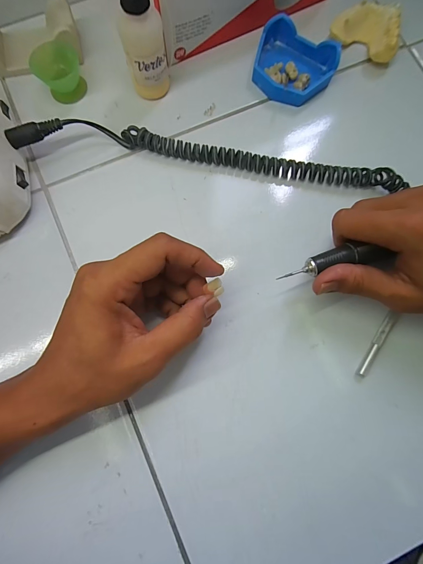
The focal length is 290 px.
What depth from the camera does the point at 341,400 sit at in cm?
24.3

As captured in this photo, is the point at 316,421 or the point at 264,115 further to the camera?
the point at 264,115

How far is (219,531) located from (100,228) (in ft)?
0.88

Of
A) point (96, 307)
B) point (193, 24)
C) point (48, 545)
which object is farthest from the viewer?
point (193, 24)

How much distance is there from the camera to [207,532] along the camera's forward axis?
8.95 inches

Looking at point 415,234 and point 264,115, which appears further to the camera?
point 264,115

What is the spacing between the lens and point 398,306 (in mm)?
212

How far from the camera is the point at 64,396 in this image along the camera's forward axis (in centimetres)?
18.0

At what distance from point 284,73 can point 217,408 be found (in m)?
0.33

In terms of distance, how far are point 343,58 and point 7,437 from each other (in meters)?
0.45

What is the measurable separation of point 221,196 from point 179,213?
0.04 m

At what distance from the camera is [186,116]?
0.960 ft

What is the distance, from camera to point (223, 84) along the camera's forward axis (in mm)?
301

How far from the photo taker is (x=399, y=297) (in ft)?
0.68

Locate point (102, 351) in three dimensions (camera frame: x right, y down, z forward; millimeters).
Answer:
(-66, 42, 178)

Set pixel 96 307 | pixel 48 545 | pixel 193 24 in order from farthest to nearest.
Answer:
1. pixel 193 24
2. pixel 48 545
3. pixel 96 307

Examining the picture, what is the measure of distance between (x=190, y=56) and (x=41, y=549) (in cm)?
45.2

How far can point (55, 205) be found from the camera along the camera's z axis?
274 mm

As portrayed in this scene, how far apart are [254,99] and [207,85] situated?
0.164 feet

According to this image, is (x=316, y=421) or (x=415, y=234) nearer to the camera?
(x=415, y=234)

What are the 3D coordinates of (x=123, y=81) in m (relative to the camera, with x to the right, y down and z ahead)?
(-0.089, -0.203, 0.297)

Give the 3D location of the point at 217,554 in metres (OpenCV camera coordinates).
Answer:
(0.004, 0.209, 0.224)

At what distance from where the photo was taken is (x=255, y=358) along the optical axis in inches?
9.79
